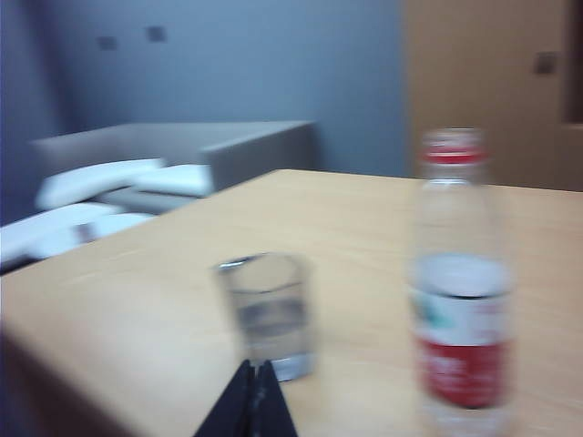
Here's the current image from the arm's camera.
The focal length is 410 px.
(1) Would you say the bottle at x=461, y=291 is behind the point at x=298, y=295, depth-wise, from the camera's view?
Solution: no
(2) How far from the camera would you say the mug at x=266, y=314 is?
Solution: 358 mm
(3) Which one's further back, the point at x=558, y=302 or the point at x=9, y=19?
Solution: the point at x=9, y=19
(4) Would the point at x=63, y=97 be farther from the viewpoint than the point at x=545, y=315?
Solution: yes
